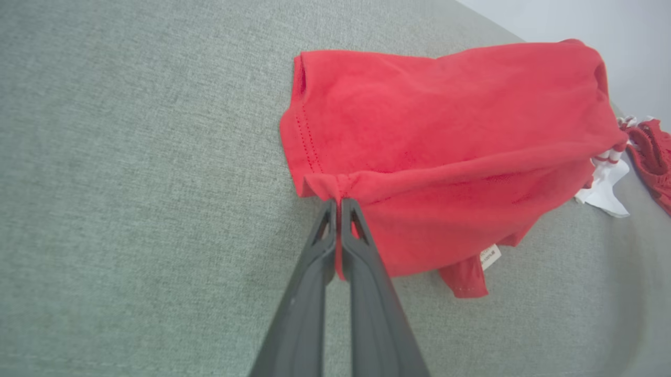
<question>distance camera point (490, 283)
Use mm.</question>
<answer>181</answer>
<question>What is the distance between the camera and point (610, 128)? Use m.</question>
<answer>0.220</answer>
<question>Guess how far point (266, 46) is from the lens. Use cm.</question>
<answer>16.9</answer>
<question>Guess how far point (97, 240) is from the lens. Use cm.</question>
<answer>11.4</answer>
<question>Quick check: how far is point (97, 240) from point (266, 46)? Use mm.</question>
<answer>149</answer>
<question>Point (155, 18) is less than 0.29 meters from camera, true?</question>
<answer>yes</answer>
